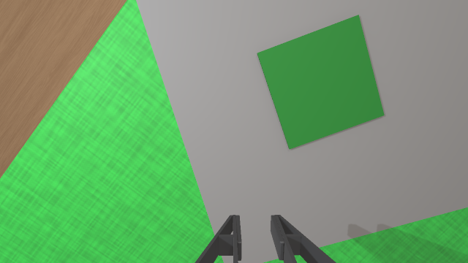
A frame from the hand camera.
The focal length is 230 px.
Input: Going 0.12 m along the direction the fingers point: short of the tile still?
Output: no
Input: how far is the spot at (x=417, y=97) in front of gripper along the direction its pointing
Tell me briefly.
Output: About 0.101 m along the axis.
Input: Quick check: fingertips to the spot at (x=458, y=112), along the approach axis, how far? Tell me briefly.
Output: About 0.101 m along the axis.
